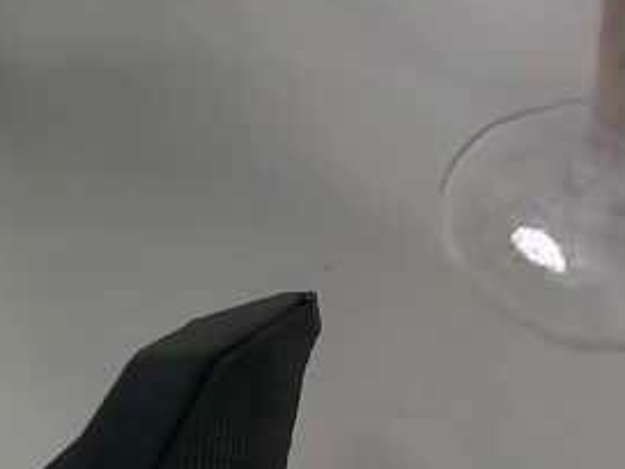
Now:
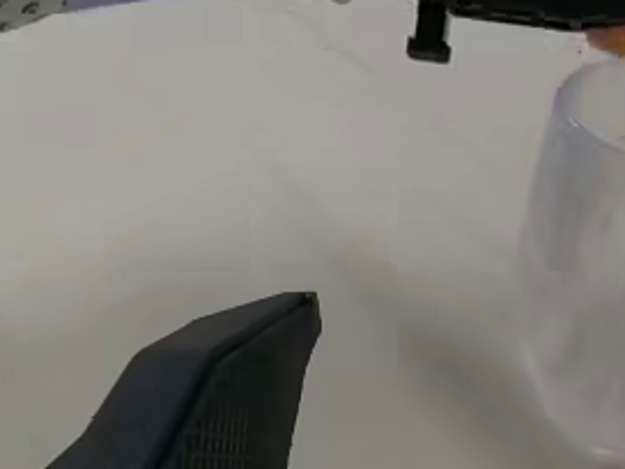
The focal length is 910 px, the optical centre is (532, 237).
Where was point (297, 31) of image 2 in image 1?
out of view
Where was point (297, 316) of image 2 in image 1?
on the gripper
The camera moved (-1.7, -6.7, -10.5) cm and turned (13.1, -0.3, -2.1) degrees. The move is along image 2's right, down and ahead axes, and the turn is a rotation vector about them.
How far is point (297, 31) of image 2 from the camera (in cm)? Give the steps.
Match in image 1: out of view, so can't triangulate
Depth ≈ 66.0 cm
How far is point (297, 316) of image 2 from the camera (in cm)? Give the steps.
Match in image 1: it moves with the camera, so can't triangulate
Depth ≈ 9.6 cm
